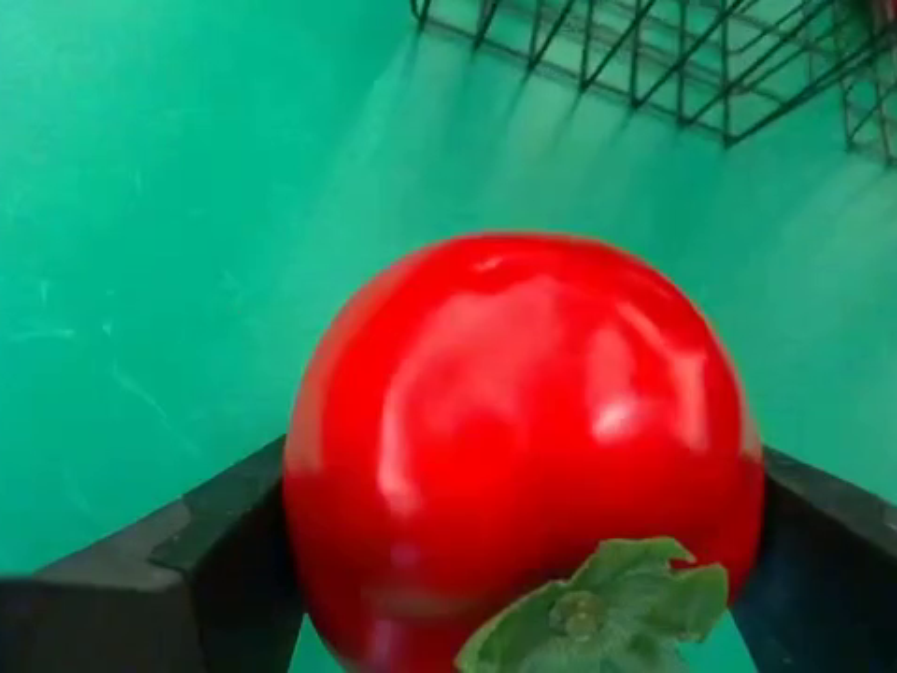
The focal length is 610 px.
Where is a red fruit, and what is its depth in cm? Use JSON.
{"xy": [522, 429], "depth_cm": 6.5}
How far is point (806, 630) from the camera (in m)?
0.074
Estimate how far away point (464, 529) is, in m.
0.063
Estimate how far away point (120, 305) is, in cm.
18.4
